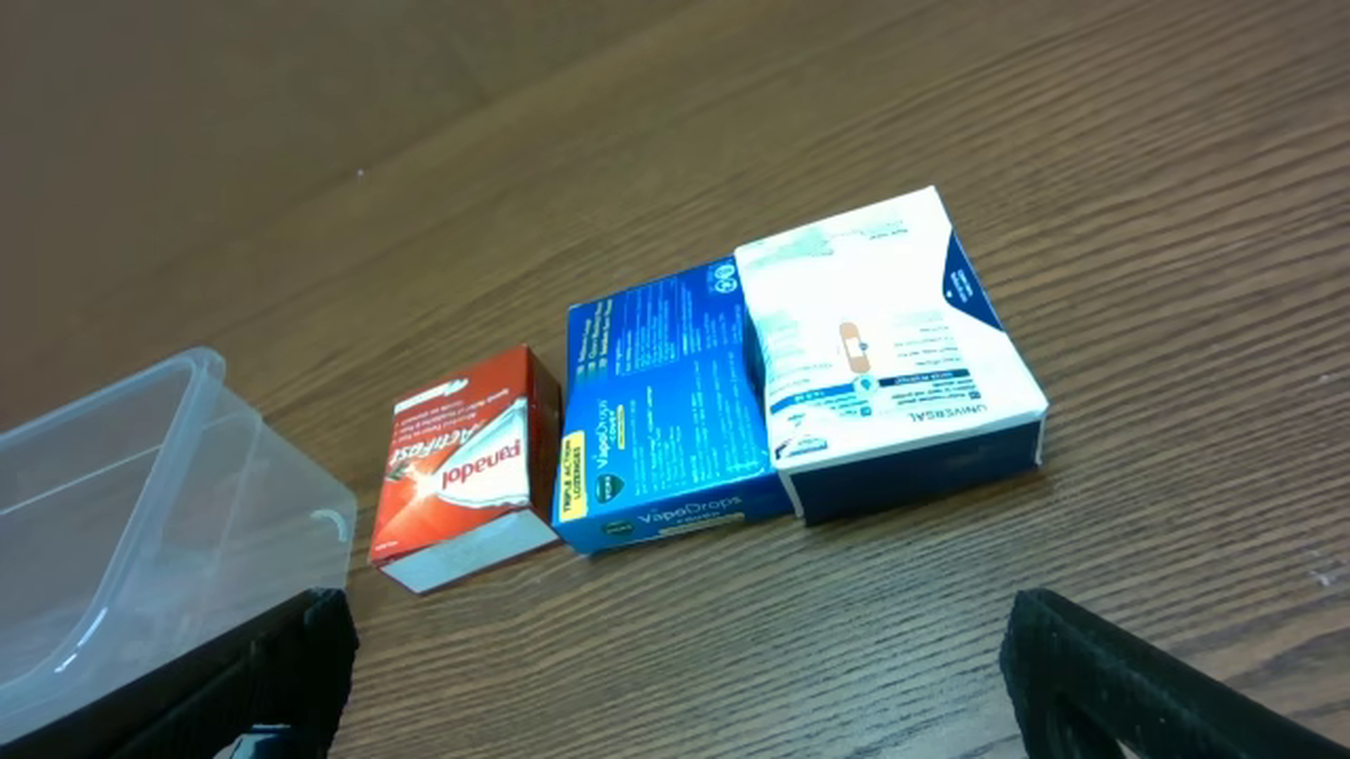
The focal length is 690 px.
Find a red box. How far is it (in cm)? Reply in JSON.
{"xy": [471, 466], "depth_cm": 25.9}
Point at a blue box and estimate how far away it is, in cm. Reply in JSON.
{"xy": [667, 473], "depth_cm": 22.5}
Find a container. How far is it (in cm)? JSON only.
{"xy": [176, 519], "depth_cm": 21.1}
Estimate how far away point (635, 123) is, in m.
0.457
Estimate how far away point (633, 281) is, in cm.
35.4
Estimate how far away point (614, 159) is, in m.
0.438
